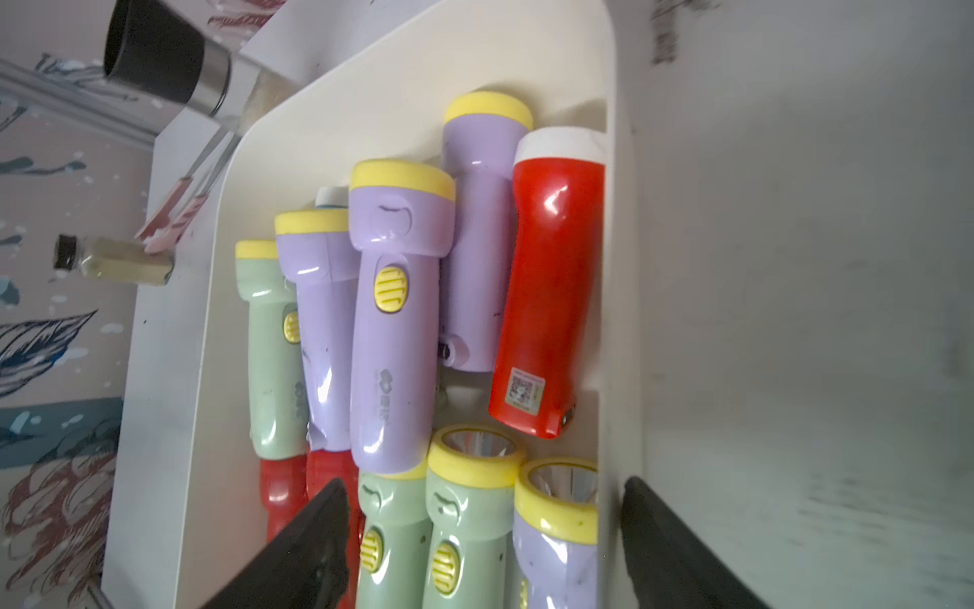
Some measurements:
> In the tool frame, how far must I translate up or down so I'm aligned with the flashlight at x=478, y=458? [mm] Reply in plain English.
You'd move 22 mm down.
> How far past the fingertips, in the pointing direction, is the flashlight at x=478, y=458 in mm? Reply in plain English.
That'd be 30 mm.
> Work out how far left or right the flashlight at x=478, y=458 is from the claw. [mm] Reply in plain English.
Roughly 3 mm left for the flashlight at x=478, y=458.
